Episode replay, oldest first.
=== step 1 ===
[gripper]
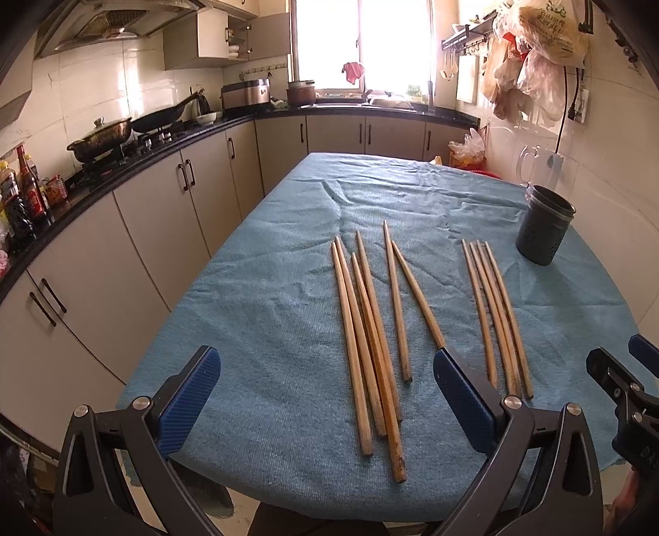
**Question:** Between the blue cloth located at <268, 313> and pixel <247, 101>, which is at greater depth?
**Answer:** pixel <247, 101>

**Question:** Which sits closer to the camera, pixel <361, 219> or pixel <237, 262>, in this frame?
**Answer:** pixel <237, 262>

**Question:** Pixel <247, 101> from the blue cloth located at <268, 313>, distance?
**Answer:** 163.6 cm

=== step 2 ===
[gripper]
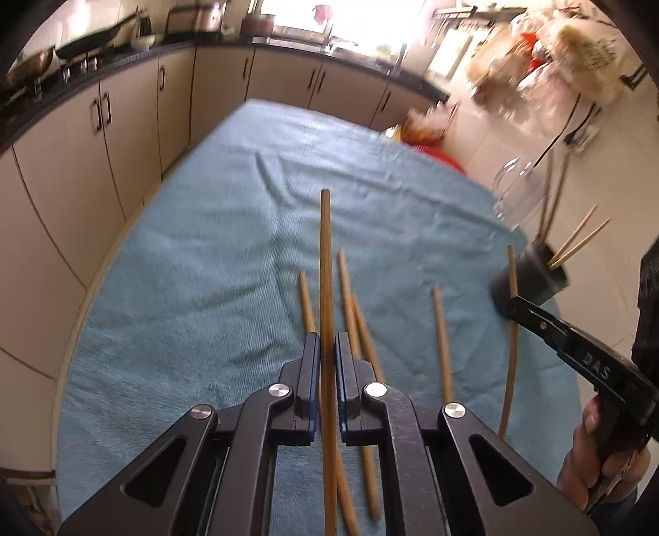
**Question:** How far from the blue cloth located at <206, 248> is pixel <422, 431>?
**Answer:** 20.7 cm

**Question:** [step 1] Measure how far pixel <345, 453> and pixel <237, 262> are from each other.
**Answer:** 23.3 cm

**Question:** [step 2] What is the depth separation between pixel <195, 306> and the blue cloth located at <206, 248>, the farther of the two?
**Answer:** 3.2 cm

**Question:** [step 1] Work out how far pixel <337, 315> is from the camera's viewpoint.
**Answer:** 23.0 cm

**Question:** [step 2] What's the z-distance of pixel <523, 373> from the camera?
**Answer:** 23.6 cm

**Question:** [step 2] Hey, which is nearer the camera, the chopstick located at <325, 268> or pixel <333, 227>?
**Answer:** the chopstick located at <325, 268>

